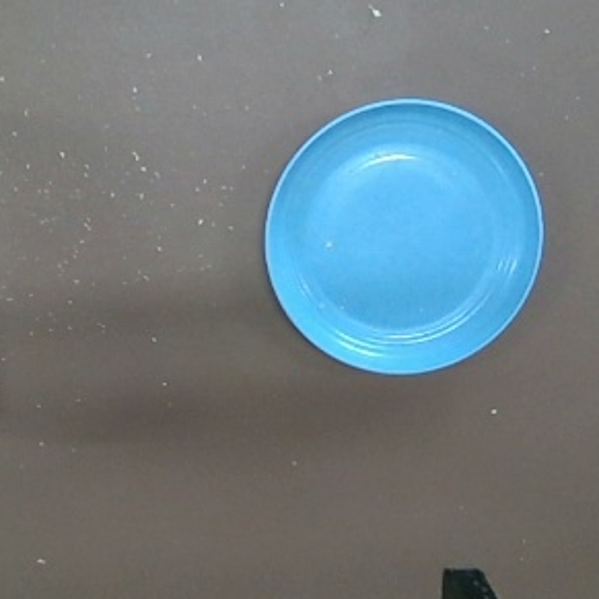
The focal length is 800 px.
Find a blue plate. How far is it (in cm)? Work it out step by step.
Position in the image: (406, 208)
Endpoints: (305, 336), (503, 138)
Apparent size = sqrt((503 - 305)^2 + (336 - 138)^2) = 280 px
Real size ≈ 19.8 cm
Depth = focal length * real size / apparent size = 800 * 19.8 / 280 = 56.6 cm
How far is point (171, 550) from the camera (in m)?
0.64
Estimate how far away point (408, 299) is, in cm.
59.3
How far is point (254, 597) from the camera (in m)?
0.65
